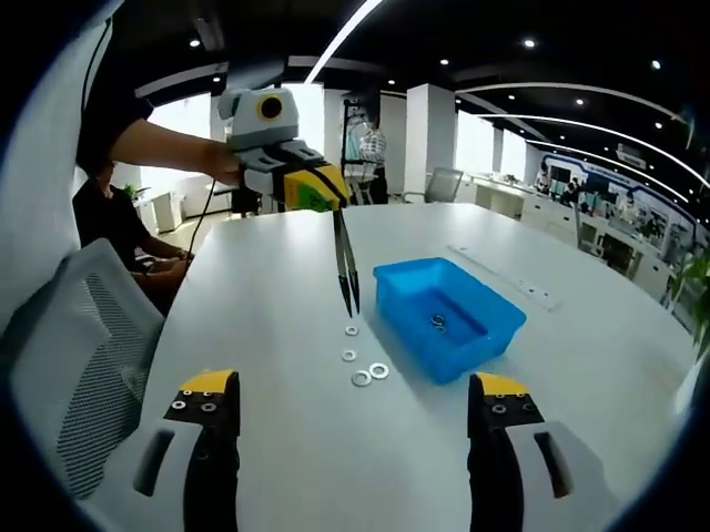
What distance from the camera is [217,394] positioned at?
0.077 m

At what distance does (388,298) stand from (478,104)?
18.303ft

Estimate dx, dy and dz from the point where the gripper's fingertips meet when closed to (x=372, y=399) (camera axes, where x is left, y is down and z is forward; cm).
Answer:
(-1.0, 5.3, 6.1)

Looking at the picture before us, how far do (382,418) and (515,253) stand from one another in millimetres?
545

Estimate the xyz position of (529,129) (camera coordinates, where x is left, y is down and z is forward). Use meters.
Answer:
(-4.455, -3.647, 3.934)

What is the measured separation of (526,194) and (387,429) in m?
2.883

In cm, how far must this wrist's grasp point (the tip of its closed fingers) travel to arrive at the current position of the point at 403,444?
8.4

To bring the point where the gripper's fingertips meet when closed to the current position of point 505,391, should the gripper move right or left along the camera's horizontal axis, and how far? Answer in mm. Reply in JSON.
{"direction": "right", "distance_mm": 63}

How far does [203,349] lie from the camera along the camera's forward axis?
8.68 inches

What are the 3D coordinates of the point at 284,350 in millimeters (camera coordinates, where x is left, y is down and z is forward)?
(78, 87, 236)

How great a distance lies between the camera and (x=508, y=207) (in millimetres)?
2680

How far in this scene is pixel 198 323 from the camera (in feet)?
0.852

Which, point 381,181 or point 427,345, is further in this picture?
point 381,181

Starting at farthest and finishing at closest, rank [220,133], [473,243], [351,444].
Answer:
[220,133], [473,243], [351,444]

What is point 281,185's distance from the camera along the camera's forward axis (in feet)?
0.560

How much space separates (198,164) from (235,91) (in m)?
0.111

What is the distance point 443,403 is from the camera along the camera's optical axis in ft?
0.580

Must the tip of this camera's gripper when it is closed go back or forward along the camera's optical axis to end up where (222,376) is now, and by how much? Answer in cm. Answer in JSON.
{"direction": "back", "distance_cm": 3.2}

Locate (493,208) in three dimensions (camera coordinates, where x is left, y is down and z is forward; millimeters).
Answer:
(-1909, -866, 2796)

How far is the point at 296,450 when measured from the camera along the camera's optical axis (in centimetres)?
13.7

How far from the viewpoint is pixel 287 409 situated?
172 mm

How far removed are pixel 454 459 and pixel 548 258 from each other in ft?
2.008

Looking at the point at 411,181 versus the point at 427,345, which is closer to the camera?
the point at 427,345

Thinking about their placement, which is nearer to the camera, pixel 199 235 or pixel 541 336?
pixel 541 336

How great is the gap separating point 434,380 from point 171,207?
14.192ft

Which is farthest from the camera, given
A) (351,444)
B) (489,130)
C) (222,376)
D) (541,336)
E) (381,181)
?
(489,130)

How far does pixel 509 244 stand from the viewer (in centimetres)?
56.3
